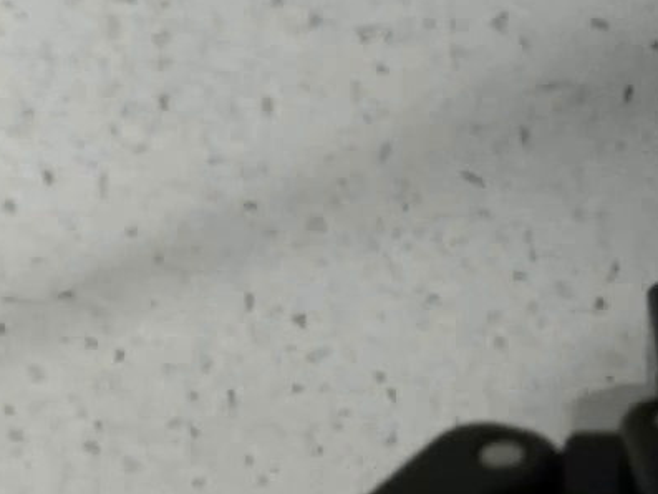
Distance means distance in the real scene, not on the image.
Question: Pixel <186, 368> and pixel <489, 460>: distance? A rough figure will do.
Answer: 11 cm

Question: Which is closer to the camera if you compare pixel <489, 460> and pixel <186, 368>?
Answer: pixel <489, 460>

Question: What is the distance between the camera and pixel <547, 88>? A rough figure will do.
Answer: 19 cm

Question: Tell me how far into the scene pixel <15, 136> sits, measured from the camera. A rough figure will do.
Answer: 21 cm

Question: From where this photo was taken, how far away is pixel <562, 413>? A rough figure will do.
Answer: 21 cm

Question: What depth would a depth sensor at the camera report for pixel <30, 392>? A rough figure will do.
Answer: 23 cm

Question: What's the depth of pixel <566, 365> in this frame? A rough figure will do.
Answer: 21 cm

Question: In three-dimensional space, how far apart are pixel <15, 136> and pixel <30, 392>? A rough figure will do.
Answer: 5 cm

